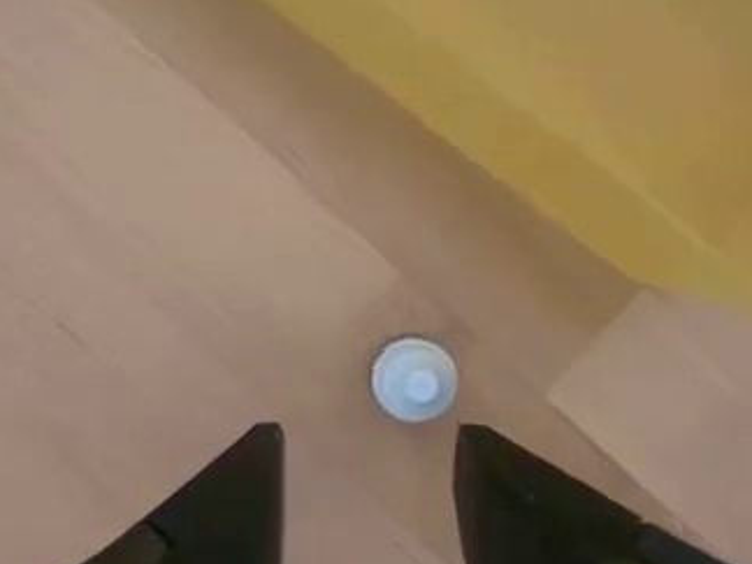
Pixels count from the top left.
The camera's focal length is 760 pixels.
(1) Depth reading at the white cap (m)?
Solution: 0.181 m
(2) I'd like to know the width of the white cap. Give it in m.
Solution: 0.021 m
